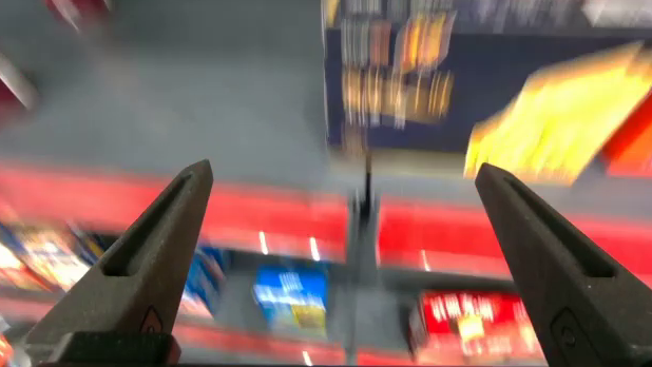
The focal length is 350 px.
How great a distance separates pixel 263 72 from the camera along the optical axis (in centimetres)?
31.1

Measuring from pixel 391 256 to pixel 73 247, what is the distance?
0.50 meters

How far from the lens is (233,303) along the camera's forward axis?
1.922 feet

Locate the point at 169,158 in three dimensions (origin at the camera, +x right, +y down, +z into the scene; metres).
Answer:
(-0.115, -0.018, 0.250)

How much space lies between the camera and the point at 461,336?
44.2 centimetres

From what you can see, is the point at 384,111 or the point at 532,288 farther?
the point at 384,111

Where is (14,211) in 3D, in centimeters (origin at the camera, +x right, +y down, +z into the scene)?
(-25.3, 2.3, 27.3)

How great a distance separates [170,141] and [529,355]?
0.53 meters

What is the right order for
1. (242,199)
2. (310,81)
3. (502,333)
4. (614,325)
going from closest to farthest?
(614,325) → (242,199) → (310,81) → (502,333)

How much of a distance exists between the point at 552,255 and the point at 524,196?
2.4cm

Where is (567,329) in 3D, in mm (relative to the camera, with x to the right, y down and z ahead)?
(54, 33, 77)

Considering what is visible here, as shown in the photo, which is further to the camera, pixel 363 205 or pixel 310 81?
pixel 310 81

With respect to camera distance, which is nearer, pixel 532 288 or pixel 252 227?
pixel 532 288

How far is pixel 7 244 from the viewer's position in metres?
0.51

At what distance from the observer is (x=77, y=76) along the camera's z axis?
317 mm

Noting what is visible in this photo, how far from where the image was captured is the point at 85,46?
34.8 cm

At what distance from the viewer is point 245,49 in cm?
33.4

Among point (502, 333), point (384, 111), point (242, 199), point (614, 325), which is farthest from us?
point (502, 333)

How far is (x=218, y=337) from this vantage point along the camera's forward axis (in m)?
0.56

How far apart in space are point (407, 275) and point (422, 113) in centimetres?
45.7

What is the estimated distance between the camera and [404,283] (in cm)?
59.1

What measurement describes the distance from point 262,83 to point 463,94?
179 millimetres

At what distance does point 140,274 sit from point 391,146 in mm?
175
